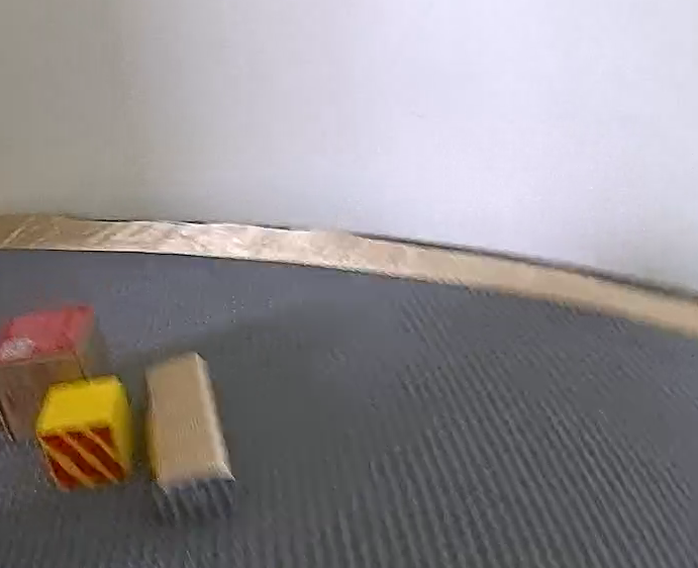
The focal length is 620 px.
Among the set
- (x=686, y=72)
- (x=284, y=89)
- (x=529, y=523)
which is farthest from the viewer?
(x=284, y=89)

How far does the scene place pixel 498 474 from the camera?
237mm

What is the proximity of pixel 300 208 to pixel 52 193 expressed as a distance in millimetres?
272

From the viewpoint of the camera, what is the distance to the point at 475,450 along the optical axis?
250 millimetres

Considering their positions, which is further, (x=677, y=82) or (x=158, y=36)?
(x=158, y=36)

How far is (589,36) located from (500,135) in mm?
108

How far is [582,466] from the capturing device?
0.242 m

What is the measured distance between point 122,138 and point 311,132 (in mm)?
182

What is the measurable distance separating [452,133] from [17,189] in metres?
0.450

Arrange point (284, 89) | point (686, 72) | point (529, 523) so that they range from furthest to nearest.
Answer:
point (284, 89)
point (686, 72)
point (529, 523)

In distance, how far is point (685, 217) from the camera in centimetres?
44.1

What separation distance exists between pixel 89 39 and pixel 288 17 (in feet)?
0.616

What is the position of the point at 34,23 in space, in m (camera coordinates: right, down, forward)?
(-0.274, -0.269, 0.509)

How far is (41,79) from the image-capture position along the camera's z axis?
0.537 metres

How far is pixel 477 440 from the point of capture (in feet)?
0.841

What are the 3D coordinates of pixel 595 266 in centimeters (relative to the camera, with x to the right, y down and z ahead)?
(20.0, -2.4, 48.1)

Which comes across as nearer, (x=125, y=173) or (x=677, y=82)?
(x=677, y=82)

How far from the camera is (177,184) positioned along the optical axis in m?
0.556

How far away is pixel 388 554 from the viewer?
0.656 feet

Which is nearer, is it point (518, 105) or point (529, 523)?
point (529, 523)

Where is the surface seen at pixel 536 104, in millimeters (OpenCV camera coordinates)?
(142, -139, 442)

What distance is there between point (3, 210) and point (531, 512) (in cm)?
63.4

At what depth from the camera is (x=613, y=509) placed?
0.220 meters
